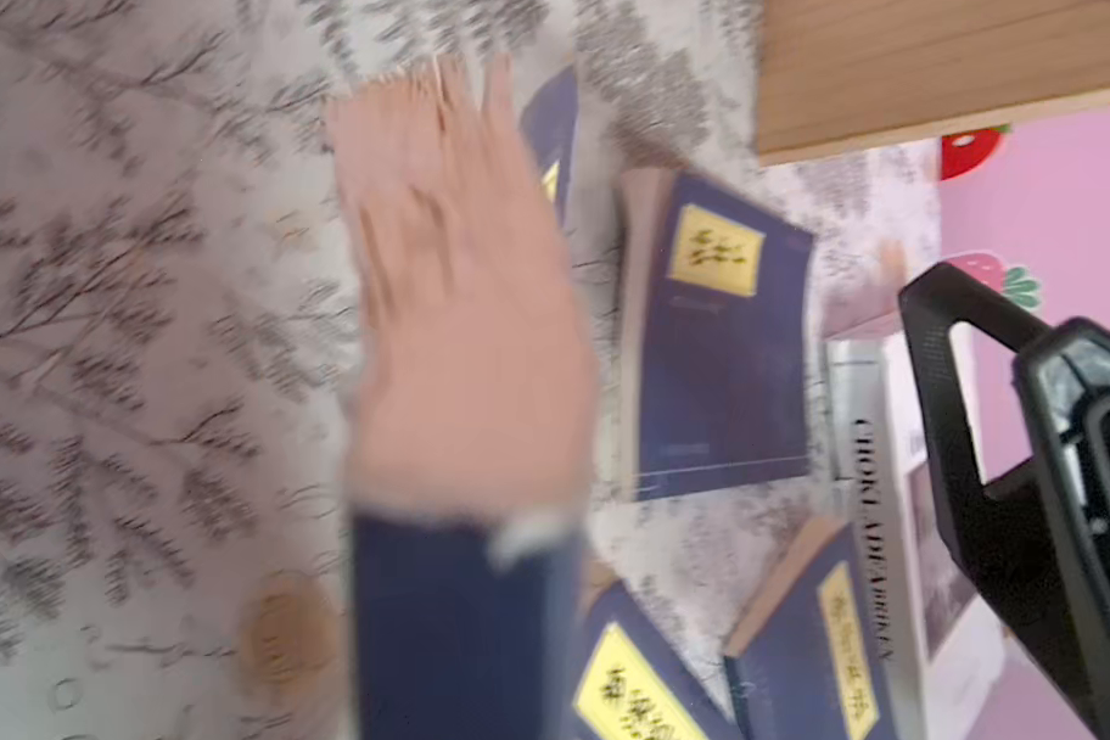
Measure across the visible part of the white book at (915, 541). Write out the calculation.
Actual span: about 26.6 cm
Edge pixels: (863, 325), (964, 739)
Span in pixels = sqrt((964 - 863)^2 + (739 - 325)^2) = 426 px
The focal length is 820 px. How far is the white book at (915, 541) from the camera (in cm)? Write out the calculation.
Depth = focal length * actual span / span in pixels = 820 * 26.6 / 426 = 51.2 cm
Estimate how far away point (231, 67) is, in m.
0.220
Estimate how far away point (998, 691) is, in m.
0.660
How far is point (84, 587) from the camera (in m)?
0.180
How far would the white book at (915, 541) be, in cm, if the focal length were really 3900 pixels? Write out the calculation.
Depth = focal length * actual span / span in pixels = 3900 * 26.6 / 426 = 243.5 cm
